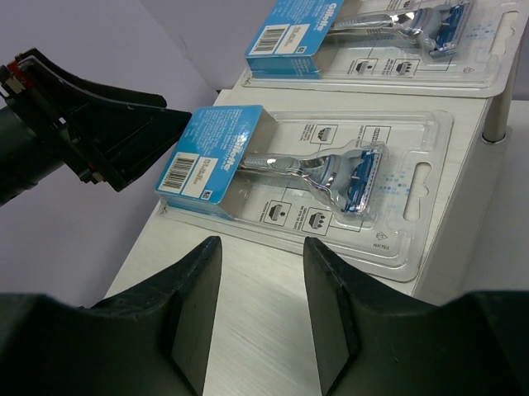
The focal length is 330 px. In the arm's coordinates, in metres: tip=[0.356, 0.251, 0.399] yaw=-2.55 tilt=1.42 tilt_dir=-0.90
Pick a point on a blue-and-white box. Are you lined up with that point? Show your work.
Blue-and-white box: pixel (197, 181)
Where the gripper would land, going straight down: (297, 266)
Gap right in the image ~ -0.061 m
Gap up in the image ~ 0.062 m
Image right, in the arm's axes = (cos(yaw), sin(yaw)) = (cos(-2.55), sin(-2.55)) = (-0.830, -0.558)
Image up, in the arm's axes = (-sin(yaw), cos(yaw)) = (0.558, -0.830)
Move = gap right * image right + gap up * image up = -0.061 * (-0.830, -0.558) + 0.062 * (0.558, -0.830) = (0.085, -0.017) m
New position = tip + move = (0.356, 0.251) + (0.085, -0.017) = (0.441, 0.234) m
Distance to move = sqrt(0.085**2 + (-0.017)**2) = 0.087 m
Lined up (within 0.02 m)? 0.087 >= 0.02, so no
